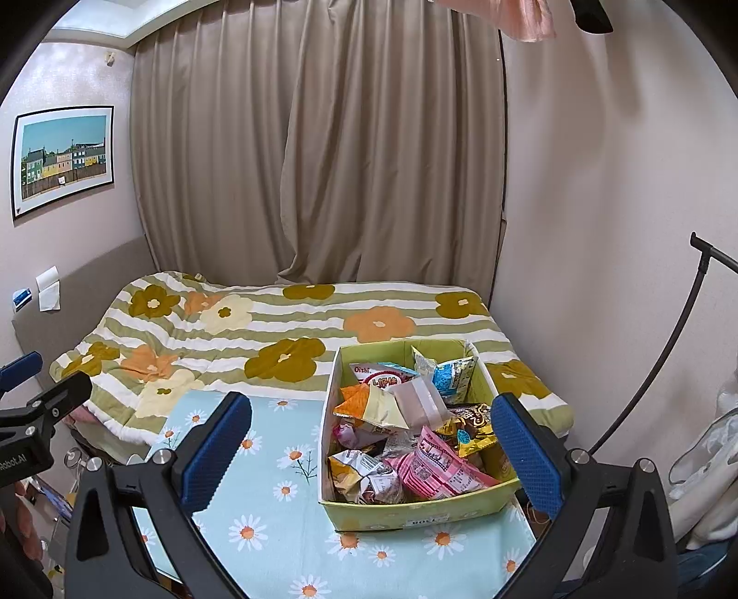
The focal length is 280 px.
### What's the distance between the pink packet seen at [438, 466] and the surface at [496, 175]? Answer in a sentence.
I get 147.9 centimeters.

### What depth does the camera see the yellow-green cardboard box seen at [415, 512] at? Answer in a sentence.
Its depth is about 26.4 centimeters.

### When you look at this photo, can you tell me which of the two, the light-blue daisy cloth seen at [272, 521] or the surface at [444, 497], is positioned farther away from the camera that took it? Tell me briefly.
Probably the light-blue daisy cloth seen at [272, 521].

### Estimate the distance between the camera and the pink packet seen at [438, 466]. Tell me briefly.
Roughly 27.9 centimeters.

